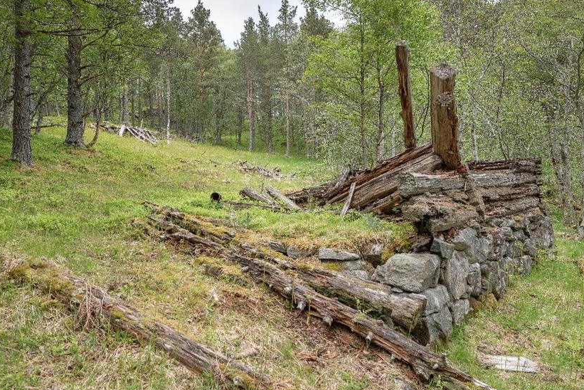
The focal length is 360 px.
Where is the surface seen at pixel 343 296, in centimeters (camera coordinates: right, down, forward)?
(74, 142, 506)

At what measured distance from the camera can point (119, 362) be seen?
11.3 feet

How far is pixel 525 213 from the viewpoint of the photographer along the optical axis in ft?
30.7

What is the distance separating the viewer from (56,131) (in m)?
23.2

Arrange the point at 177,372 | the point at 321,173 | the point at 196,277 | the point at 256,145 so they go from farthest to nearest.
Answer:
the point at 256,145 > the point at 321,173 > the point at 196,277 > the point at 177,372

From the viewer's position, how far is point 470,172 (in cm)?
788

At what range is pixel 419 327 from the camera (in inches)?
195

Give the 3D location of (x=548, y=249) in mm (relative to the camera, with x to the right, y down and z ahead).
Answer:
(7118, 1506, 9730)

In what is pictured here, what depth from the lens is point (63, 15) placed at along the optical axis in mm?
11102

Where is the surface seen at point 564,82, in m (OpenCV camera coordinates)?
(10.04, -4.13, 12.71)

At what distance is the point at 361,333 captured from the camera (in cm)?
457

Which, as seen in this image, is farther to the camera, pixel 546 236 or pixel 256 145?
pixel 256 145

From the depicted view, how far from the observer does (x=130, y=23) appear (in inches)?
565

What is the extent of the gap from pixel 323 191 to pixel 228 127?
39164mm

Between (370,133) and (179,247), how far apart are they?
44.9 ft

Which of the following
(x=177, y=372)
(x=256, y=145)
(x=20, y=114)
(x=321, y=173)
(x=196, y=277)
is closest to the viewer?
(x=177, y=372)

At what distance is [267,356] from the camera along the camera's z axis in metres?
4.09

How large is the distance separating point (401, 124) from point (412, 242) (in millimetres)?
16526

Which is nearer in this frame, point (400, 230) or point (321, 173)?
point (400, 230)

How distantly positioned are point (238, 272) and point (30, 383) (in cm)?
287

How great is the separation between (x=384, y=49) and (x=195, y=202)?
26.9ft

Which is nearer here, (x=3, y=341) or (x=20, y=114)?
(x=3, y=341)

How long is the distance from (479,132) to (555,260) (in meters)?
10.3
